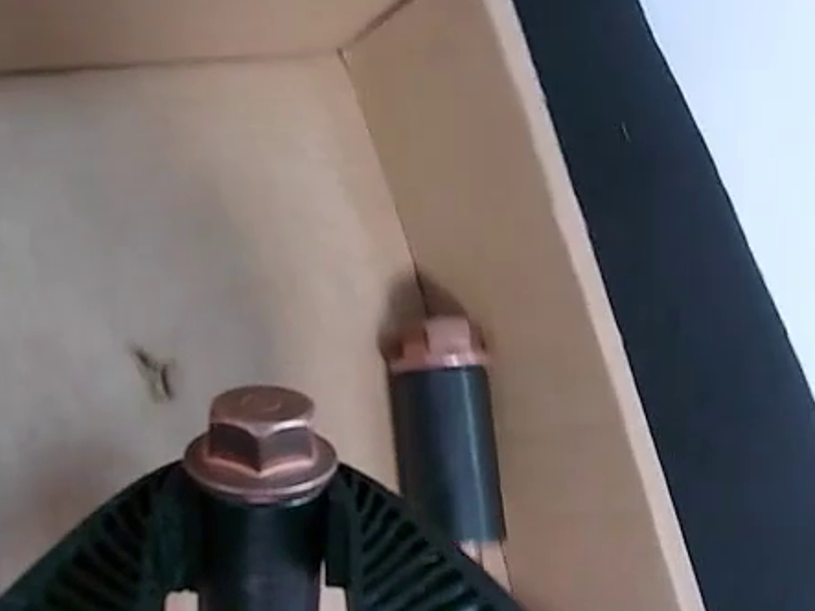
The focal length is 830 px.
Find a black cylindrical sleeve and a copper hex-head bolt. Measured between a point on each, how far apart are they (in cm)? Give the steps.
Black cylindrical sleeve: at (258, 582), depth: about 11.3 cm
Copper hex-head bolt: at (258, 442), depth: about 11.0 cm
Gap in the image plane: about 1.9 cm
Depth gap = 11.3 - 11.0 = 0.3 cm
Distance = sqrt(gap in the image plane^2 + depth gap^2) = sqrt(1.9^2 + 0.3^2) = 1.9 cm
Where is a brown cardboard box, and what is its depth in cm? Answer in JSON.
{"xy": [510, 260], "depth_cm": 16.6}
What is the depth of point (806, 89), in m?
0.24
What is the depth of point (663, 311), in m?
0.23
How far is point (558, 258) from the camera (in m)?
0.16
